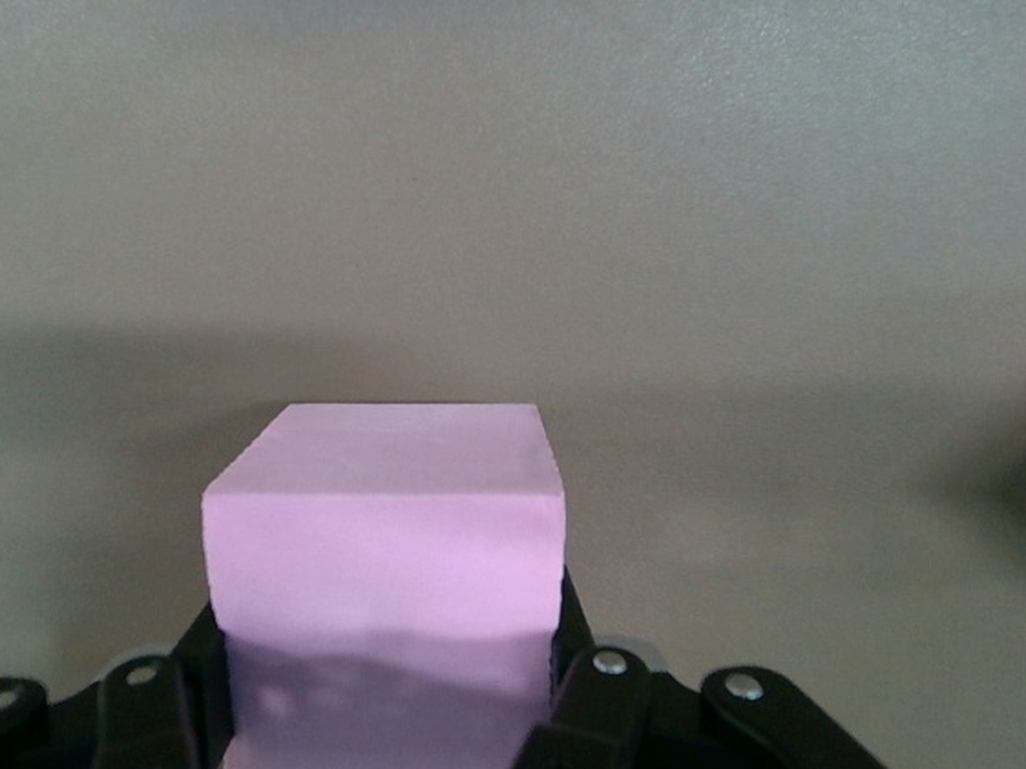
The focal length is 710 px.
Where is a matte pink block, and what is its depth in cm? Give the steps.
Position in the image: (382, 539)
Opposite edges: (210, 586), (559, 586)
Size in the image = 559 − 210 = 349 px
True size ≈ 5.9 cm
Depth = focal length × true size / size in the image = 710 × 5.9 / 349 = 12.0 cm
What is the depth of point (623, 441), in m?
0.194
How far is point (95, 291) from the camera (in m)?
0.191
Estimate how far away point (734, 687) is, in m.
0.105
